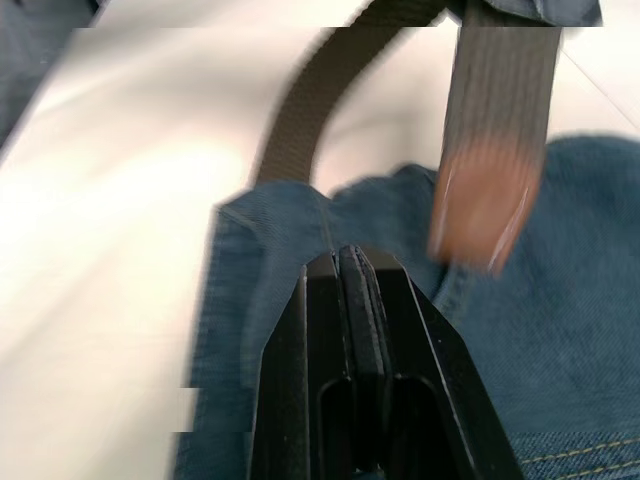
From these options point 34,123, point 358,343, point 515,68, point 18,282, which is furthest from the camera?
point 34,123

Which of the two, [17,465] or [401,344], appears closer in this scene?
[401,344]

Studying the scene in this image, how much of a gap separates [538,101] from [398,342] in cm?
10.9

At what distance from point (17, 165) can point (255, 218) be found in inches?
7.54

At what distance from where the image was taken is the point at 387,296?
0.229 ft

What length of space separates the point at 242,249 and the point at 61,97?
0.246m

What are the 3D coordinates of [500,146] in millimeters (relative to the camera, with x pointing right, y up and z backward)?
(59, 30, -130)

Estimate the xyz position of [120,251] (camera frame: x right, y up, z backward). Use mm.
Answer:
(-105, -8, -206)

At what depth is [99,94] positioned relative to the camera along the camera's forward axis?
306 mm

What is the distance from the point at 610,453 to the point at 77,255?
24.4 centimetres

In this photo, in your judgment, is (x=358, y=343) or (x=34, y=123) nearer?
(x=358, y=343)

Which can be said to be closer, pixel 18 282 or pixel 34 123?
pixel 18 282

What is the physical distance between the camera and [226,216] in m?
0.175

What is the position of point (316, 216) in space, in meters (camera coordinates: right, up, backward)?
(-0.002, 0.009, -0.171)

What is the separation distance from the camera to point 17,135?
0.893ft

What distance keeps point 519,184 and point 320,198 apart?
8.3 cm

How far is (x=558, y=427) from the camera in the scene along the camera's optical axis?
0.445ft

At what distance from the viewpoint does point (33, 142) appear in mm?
268

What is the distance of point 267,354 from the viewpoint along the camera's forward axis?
0.206 ft

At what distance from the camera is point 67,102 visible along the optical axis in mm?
299

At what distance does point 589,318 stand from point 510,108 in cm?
9.3

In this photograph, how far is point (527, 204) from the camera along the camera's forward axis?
5.18 inches

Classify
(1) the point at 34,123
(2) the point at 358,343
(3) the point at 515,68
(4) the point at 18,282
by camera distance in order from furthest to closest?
1. (1) the point at 34,123
2. (4) the point at 18,282
3. (3) the point at 515,68
4. (2) the point at 358,343
